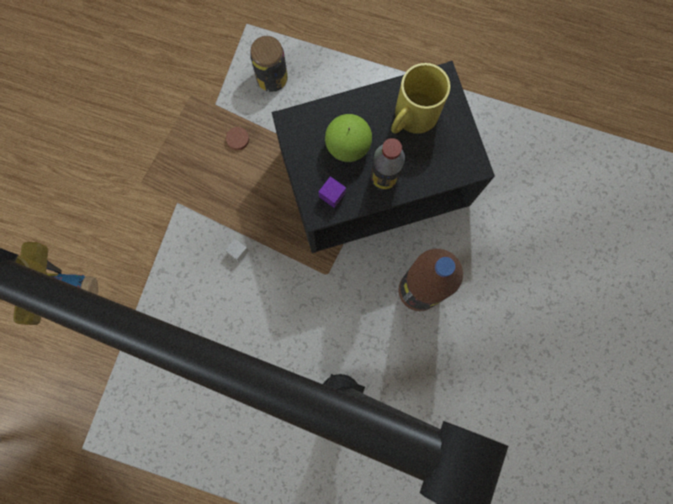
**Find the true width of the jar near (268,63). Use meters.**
0.07 m

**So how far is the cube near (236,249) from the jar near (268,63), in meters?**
0.38 m

